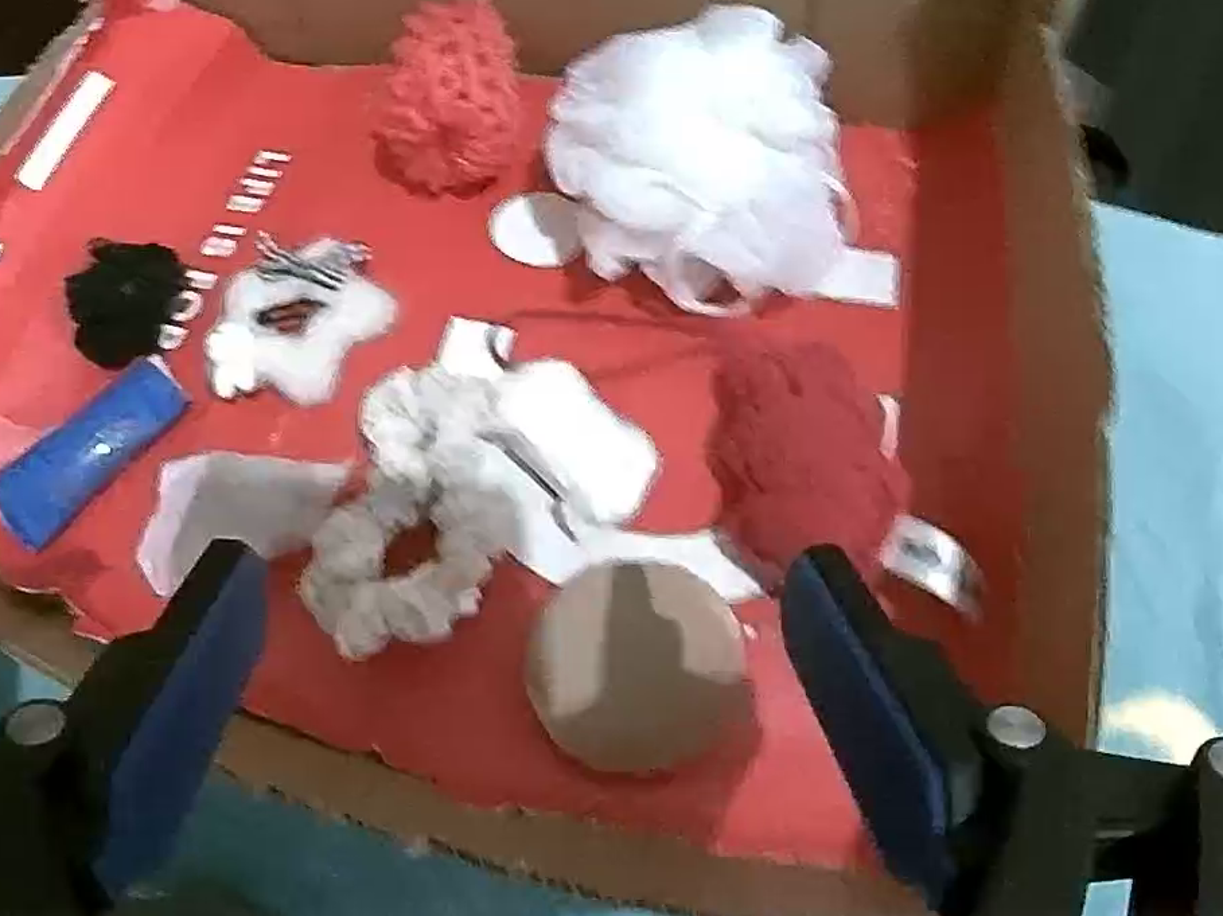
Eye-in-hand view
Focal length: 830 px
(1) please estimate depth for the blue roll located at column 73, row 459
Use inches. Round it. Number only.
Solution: 9
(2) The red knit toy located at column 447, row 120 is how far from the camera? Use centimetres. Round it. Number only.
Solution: 25
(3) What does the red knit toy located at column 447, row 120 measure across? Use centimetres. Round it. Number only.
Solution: 4
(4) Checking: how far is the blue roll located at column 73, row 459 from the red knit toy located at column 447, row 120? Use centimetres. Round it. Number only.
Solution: 16
